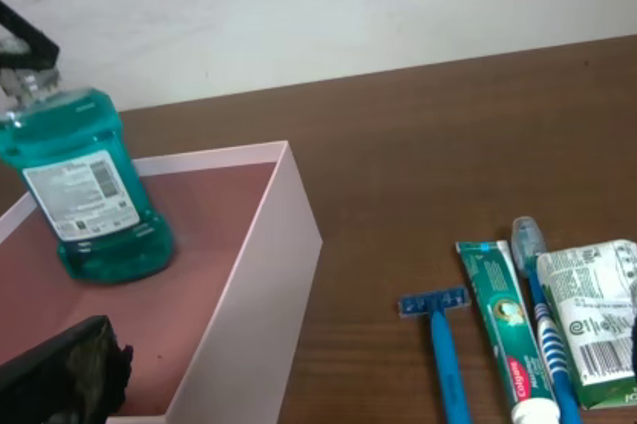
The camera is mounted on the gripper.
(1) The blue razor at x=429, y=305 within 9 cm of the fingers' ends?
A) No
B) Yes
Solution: A
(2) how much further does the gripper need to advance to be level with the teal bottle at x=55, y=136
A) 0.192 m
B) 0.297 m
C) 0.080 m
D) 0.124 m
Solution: A
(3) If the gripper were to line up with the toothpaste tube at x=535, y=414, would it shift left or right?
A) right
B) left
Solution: A
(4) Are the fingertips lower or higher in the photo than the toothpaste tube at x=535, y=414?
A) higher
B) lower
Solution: A
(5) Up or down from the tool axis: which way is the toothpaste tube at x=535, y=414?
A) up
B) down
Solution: B
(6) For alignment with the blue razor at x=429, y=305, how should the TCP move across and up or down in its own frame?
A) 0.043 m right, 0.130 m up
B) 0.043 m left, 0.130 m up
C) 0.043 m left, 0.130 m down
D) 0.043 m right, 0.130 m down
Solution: D
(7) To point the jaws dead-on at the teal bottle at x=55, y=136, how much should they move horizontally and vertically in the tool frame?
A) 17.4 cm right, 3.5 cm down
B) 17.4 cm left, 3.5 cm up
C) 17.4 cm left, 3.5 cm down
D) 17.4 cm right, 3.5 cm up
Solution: C
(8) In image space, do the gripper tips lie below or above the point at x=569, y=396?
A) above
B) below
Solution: A
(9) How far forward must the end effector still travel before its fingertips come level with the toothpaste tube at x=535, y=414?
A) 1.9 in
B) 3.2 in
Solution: B
